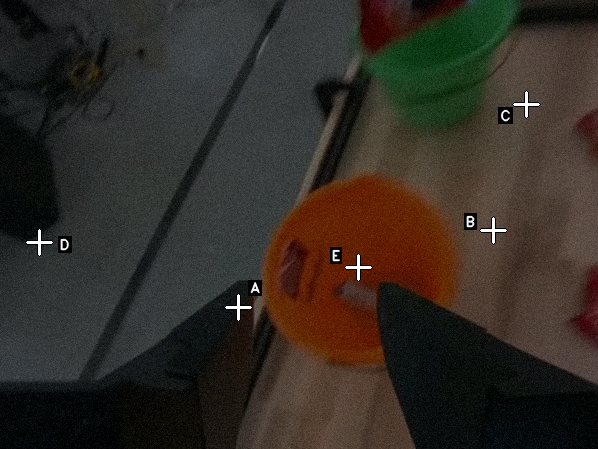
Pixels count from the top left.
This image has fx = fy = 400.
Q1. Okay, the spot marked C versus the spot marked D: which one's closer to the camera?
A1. Going with the spot marked C.

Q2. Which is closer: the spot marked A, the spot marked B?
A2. The nearer one is the spot marked A.

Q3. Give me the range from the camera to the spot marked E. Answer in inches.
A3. That's 18.6 inches.

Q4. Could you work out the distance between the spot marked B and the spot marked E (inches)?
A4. That's roughly 6.1 inches.

